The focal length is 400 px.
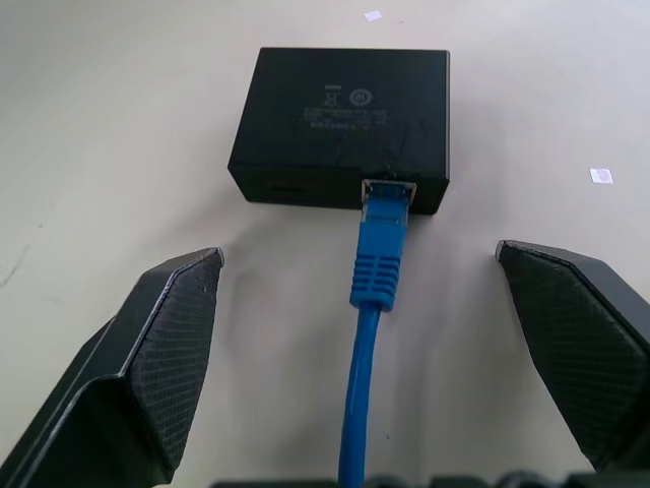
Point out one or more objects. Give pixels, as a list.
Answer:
- blue Ethernet cable (378, 265)

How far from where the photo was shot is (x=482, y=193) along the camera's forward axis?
11.5 centimetres

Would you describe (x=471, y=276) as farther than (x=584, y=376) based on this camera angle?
Yes

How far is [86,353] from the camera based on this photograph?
60 millimetres

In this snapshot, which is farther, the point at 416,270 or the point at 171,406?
the point at 416,270

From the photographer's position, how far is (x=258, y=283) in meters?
0.110

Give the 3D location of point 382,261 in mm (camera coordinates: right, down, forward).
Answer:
(14, 4, 93)

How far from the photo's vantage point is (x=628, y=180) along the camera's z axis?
11.3 cm

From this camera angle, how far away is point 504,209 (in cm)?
11.2

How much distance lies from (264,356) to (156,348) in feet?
0.131

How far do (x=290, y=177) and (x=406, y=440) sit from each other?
0.226 feet

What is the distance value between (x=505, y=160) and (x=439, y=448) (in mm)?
81

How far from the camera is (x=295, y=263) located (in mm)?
112

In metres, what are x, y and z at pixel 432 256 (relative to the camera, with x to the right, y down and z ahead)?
(0.031, 0.004, 0.109)

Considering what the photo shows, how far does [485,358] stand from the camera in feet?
0.315

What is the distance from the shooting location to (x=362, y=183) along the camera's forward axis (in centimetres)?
10.2

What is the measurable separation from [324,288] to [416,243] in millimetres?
28

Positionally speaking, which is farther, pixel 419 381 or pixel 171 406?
pixel 419 381
